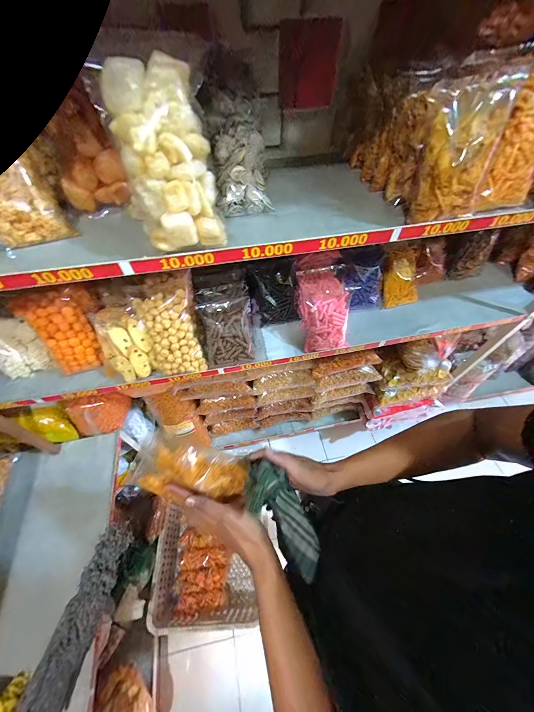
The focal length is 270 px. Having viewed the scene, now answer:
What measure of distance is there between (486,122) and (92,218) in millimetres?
679

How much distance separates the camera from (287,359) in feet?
2.481

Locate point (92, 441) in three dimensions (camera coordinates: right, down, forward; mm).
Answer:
(-597, 294, 900)

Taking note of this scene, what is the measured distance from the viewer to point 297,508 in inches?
17.40

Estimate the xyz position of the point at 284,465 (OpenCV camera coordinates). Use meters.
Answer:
(0.026, 0.163, 0.389)

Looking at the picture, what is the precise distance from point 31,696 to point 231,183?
110.4 cm

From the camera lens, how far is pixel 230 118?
19.66 inches

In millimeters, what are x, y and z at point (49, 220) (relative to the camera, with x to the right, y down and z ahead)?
(-379, -235, 466)

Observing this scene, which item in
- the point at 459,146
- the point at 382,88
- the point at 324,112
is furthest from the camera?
the point at 324,112

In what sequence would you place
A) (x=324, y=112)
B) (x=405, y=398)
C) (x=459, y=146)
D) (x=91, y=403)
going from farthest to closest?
(x=405, y=398), (x=91, y=403), (x=324, y=112), (x=459, y=146)

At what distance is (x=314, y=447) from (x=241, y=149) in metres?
1.369

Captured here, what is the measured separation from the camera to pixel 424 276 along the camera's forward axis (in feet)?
2.893

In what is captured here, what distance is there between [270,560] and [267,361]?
480 mm

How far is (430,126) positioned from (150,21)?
548 mm

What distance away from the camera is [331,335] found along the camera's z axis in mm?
731

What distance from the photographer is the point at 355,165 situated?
2.140ft

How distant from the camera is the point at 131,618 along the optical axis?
0.831 m

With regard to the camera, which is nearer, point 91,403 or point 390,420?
point 91,403

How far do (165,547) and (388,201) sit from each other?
1.405 metres

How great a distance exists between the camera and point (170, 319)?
639 mm

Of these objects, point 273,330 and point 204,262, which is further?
point 273,330

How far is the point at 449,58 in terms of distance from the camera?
459mm

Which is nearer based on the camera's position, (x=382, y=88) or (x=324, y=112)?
(x=382, y=88)
